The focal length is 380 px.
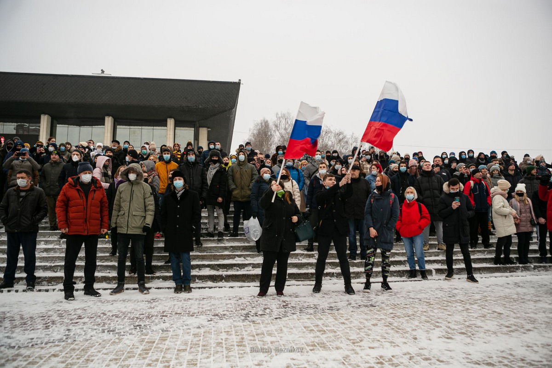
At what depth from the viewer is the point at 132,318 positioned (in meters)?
5.21

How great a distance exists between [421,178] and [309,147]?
4.89 meters

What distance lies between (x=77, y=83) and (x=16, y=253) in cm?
1967

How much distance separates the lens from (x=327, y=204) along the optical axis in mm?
7070

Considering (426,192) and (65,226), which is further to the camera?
(426,192)

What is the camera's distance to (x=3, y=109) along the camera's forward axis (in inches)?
1020

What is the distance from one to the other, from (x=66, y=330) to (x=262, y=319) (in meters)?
2.45

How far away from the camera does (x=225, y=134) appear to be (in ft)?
112

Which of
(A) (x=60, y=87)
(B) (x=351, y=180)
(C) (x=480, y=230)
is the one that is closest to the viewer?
(B) (x=351, y=180)

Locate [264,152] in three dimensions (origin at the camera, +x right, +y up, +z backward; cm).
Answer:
(-164, 460, -5509)

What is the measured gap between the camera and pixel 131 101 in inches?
955

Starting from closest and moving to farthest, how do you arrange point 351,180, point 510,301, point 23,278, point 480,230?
point 510,301 < point 23,278 < point 351,180 < point 480,230

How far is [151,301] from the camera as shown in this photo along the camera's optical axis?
20.6 ft

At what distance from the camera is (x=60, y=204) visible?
6.78 m

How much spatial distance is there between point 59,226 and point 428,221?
24.7 feet

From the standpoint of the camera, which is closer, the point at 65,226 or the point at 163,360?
the point at 163,360

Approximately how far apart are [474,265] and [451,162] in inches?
259

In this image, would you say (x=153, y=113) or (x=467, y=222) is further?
(x=153, y=113)

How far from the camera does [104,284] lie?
765cm

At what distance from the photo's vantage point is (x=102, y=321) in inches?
198

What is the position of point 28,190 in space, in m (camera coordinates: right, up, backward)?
(-4.95, -0.13, -7.55)

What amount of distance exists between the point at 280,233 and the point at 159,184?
4.46m

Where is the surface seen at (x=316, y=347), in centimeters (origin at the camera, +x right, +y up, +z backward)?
(43, -175, -405)
